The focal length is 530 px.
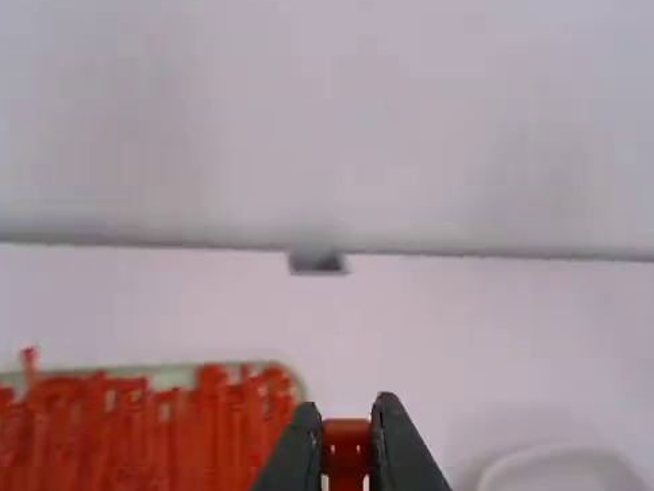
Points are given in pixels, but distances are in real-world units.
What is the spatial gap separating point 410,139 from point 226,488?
13.44 inches

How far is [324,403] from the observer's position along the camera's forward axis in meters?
0.466

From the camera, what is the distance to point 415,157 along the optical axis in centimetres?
53.0

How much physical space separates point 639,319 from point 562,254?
0.129 meters

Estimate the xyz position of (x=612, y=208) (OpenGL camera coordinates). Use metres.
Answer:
(0.377, 0.048, -0.680)

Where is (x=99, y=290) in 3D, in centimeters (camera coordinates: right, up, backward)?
(-19.9, -3.9, -46.7)

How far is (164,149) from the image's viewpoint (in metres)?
0.458

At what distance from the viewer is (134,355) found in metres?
0.438

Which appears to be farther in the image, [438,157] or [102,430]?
[438,157]

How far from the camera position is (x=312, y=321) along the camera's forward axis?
1.701 feet

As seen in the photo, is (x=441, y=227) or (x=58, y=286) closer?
(x=58, y=286)

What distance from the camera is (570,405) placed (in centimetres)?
55.2

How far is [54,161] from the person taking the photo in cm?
44.5

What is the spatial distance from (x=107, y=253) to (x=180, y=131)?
13.8cm

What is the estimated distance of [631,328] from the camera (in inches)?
26.20

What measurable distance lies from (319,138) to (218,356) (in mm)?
214

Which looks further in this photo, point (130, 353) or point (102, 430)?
point (130, 353)
